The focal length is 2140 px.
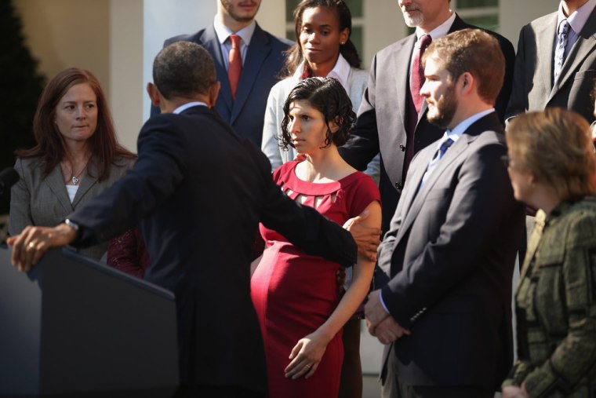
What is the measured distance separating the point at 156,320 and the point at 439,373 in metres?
1.26

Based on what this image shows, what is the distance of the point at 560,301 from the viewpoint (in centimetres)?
525

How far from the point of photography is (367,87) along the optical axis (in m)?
9.28

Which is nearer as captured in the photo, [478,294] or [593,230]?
[593,230]

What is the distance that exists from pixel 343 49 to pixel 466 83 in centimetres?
298

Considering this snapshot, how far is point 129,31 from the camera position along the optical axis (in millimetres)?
15906

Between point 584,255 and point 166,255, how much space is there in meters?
1.38

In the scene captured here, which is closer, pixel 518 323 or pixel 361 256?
pixel 518 323

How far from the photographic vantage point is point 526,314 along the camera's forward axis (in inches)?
213

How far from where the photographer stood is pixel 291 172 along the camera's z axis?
8195 millimetres

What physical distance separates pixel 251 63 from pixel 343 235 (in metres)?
3.47

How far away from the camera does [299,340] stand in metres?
7.62

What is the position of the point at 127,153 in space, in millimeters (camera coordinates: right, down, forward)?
(-744, -199, 9344)

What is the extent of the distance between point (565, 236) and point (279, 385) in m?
2.57

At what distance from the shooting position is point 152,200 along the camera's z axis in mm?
5621

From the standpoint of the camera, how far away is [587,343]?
5.15 m

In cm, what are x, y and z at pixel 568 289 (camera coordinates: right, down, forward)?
(66, 22, 521)

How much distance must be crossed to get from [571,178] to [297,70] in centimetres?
427

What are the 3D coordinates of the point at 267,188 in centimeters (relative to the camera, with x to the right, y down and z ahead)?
(-9, -3, 652)

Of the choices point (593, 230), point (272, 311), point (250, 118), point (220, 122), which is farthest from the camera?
point (250, 118)

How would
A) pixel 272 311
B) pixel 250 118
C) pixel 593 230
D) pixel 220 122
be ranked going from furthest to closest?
1. pixel 250 118
2. pixel 272 311
3. pixel 220 122
4. pixel 593 230

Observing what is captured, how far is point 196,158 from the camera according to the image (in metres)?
6.02

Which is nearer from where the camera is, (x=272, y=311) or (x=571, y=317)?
(x=571, y=317)
